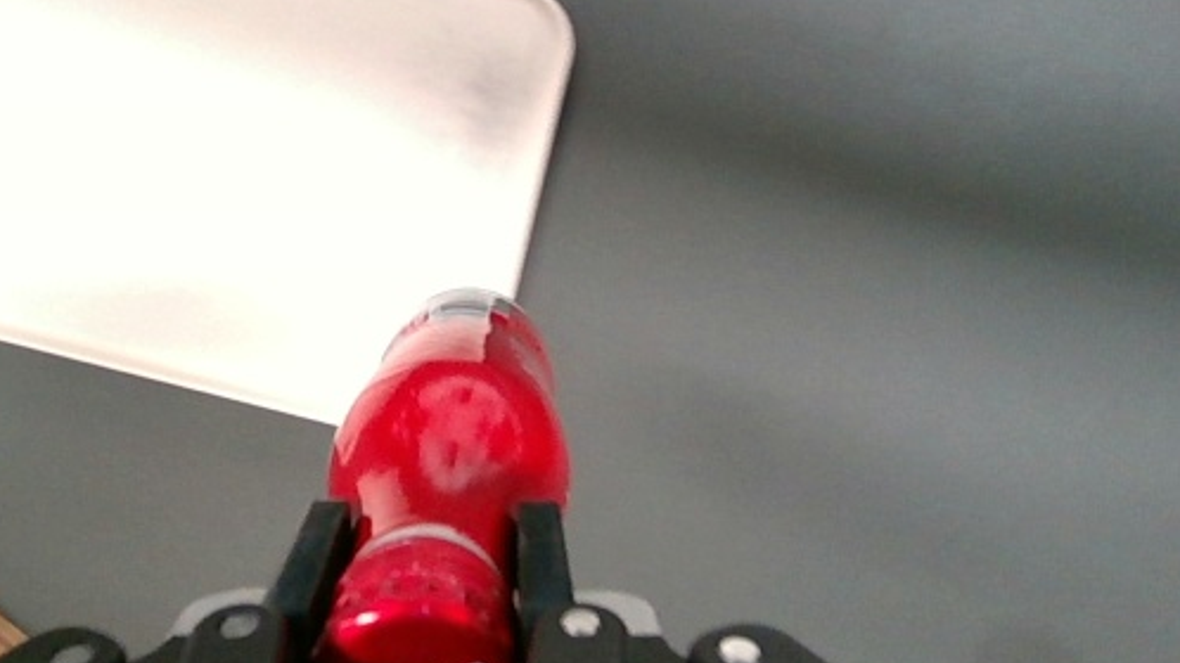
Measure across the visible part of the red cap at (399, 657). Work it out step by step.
Physical size ≈ 2.5 cm
Endpoints: (318, 657), (512, 657)
Size in pixels = 512 − 318 = 194 px
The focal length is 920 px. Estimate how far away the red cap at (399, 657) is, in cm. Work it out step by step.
Distance = focal length × physical size / size in pixels = 920 × 2.5 / 194 = 11.9 cm
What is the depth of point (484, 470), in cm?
15.1
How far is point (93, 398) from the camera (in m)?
0.535
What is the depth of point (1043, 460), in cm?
52.5
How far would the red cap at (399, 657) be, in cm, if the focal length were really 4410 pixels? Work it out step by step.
Distance = focal length × physical size / size in pixels = 4410 × 2.5 / 194 = 56.8 cm
